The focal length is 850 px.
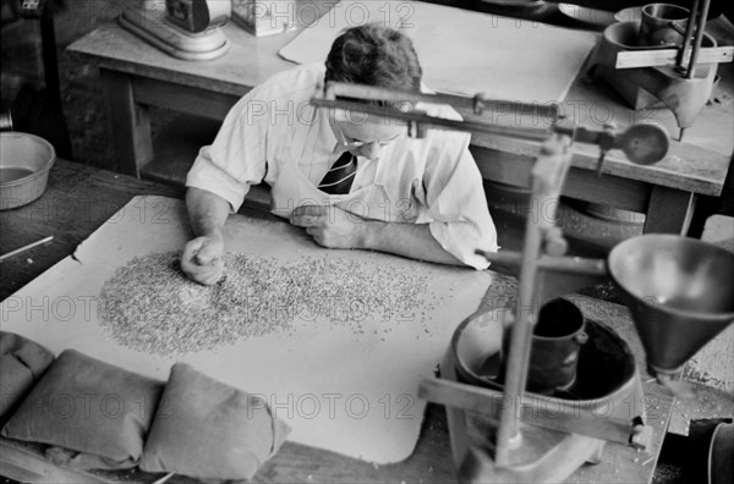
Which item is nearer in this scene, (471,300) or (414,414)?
(414,414)

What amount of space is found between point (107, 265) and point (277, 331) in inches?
20.4

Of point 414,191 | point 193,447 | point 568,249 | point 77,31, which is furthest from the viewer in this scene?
point 77,31

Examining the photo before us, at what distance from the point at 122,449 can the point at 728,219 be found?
3.37m

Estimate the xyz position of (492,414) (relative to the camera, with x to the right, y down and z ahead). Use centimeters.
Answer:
(22, 31, 152)

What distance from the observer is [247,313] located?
1.99m

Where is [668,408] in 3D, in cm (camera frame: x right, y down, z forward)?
(63, 35, 176)

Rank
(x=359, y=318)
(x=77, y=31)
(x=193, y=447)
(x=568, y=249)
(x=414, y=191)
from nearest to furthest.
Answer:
1. (x=568, y=249)
2. (x=193, y=447)
3. (x=359, y=318)
4. (x=414, y=191)
5. (x=77, y=31)

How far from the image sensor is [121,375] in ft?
5.47

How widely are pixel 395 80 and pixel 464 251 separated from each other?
471 millimetres

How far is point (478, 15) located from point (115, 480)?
2.48 m

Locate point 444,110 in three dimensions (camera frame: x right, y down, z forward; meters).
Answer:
(0.22, -0.37, 2.40)

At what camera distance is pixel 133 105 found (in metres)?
3.23

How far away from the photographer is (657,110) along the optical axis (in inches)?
111

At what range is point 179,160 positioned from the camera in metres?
3.50

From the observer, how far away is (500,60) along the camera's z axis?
3082mm

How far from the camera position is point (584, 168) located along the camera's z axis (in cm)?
264

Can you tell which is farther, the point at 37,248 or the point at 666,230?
the point at 666,230

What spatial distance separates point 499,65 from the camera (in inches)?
120

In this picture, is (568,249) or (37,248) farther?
(37,248)

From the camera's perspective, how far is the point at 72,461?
1.58 m

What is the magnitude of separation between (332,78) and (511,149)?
83 cm

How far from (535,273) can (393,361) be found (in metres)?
0.64
